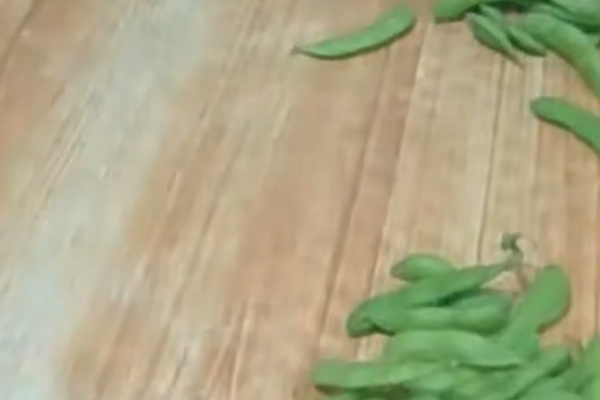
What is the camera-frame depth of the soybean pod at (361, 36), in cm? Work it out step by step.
Opposite edges: (305, 55), (413, 12)
Actual size across the view ≈ 5.4 cm
Apparent size = sqrt((413 - 305)^2 + (55 - 12)^2) = 116 px
Focal length ≈ 1020 px
Distance = focal length * actual size / apparent size = 1020 * 5.4 / 116 = 47.5 cm
